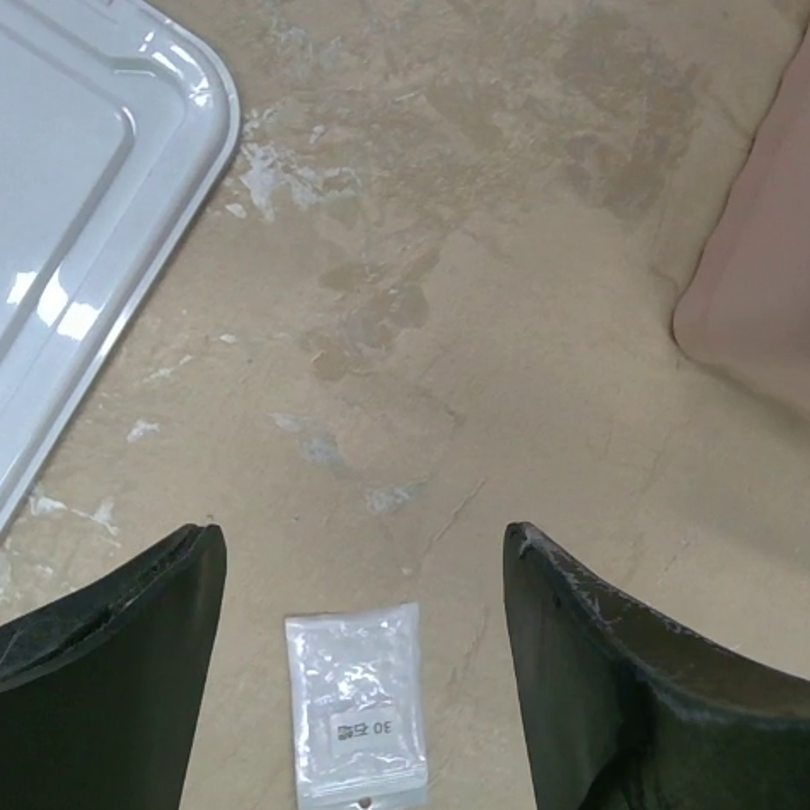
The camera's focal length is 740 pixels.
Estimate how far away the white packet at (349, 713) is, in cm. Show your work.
True span ~ 5.7 cm
Opposite edges: (294, 717), (422, 708)
Span in pixels = sqrt((422 - 294)**2 + (717 - 708)**2) = 128 px
Distance = focal length * true span / span in pixels = 740 * 5.7 / 128 = 33.0 cm
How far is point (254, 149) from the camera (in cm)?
30.1
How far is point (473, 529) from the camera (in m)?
0.330
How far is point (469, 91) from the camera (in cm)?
31.6
